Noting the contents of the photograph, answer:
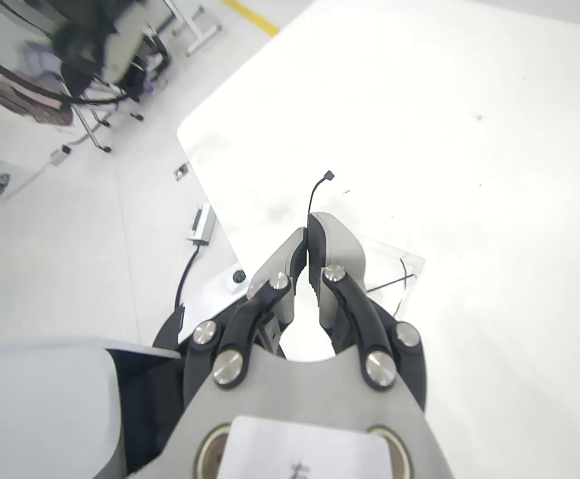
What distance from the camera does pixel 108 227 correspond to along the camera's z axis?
170.6cm

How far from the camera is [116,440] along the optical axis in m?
0.242

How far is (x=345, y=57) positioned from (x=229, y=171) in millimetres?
331

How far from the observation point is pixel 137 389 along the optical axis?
49.4cm

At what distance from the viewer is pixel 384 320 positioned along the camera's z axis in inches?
2.96

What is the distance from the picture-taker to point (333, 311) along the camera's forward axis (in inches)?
3.32

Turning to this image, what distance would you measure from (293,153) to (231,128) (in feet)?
0.627

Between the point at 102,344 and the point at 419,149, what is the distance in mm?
589

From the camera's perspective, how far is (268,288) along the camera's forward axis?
8.3 centimetres

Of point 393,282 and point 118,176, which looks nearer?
point 393,282

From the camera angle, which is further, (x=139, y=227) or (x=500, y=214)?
(x=139, y=227)

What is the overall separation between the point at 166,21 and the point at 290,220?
154.77 inches

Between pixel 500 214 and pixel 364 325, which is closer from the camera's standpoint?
pixel 364 325

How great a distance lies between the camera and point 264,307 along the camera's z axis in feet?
0.247

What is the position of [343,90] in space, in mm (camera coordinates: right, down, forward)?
(69, -254, 384)

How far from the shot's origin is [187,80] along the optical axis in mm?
2041

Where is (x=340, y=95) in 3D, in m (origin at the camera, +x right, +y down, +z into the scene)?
(0.062, -0.246, 0.384)

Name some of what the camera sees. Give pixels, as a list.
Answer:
- single clear tray (407, 254)
